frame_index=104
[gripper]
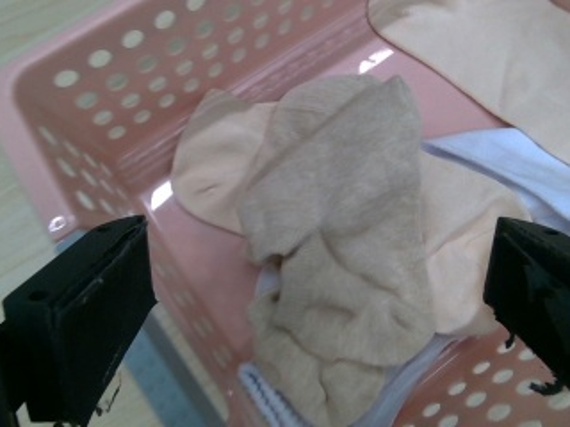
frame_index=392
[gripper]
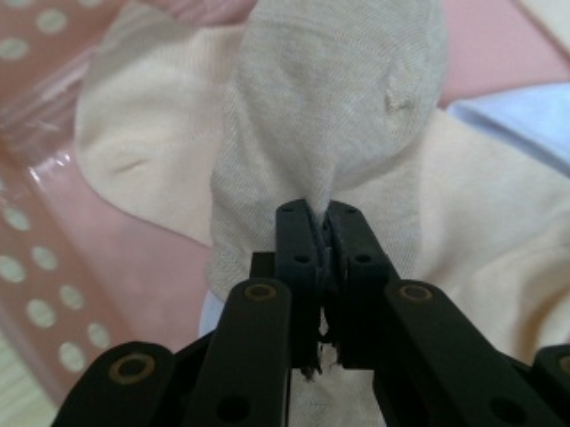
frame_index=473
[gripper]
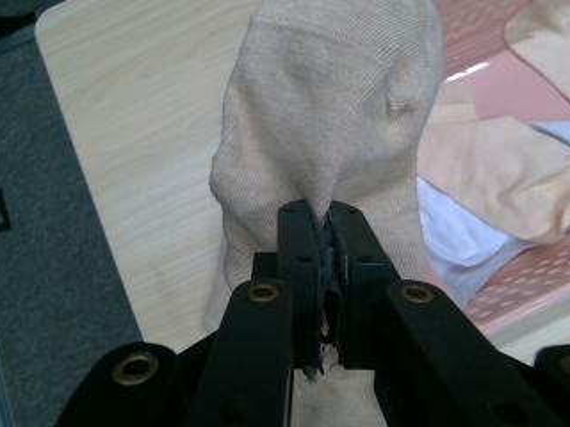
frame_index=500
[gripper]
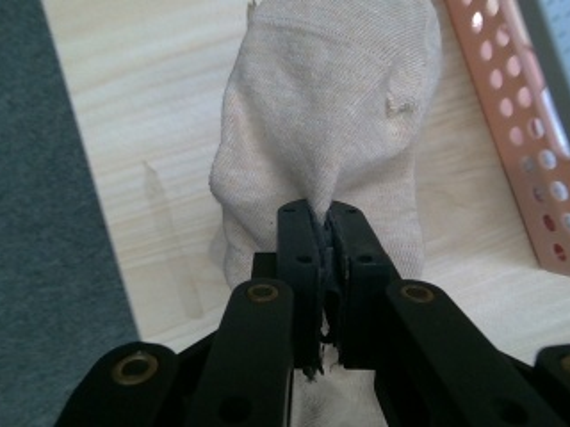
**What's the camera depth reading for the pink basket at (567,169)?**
0.164 meters

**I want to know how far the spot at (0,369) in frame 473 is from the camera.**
0.942 meters

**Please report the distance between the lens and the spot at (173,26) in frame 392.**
0.132 meters

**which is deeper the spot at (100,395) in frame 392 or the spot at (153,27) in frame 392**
the spot at (153,27) in frame 392

